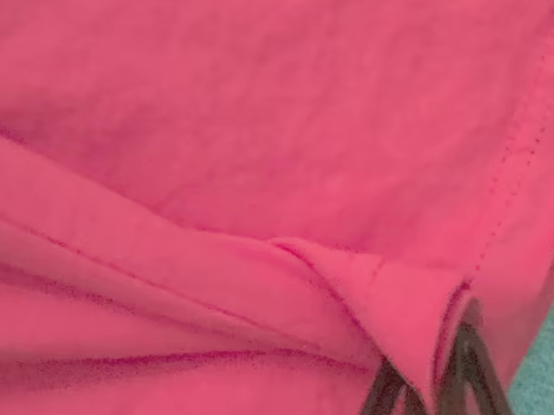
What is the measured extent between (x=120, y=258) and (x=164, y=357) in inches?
0.80

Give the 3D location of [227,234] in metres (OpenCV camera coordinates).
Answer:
(-0.009, 0.005, 0.122)

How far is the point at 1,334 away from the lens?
0.120m

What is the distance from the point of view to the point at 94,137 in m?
0.127

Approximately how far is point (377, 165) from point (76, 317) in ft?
0.200

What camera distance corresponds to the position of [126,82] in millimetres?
127

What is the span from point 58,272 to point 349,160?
55 millimetres

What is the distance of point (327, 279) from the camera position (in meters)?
0.106

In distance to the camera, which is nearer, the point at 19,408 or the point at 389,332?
the point at 389,332

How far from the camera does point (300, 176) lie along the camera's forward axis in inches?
4.73

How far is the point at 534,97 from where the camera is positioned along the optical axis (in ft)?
0.370

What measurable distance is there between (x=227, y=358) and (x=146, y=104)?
0.163 ft

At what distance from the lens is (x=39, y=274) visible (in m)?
0.120

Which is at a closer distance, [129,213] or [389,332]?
[389,332]

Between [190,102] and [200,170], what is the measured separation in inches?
0.49

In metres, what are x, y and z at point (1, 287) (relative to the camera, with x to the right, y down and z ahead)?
(-0.049, 0.015, 0.124)

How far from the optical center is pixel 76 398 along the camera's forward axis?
0.121m

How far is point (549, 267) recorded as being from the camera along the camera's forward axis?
0.106 m

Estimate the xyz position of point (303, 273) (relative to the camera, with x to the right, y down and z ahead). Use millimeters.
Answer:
(5, 12, 111)

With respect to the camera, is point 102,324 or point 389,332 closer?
point 389,332
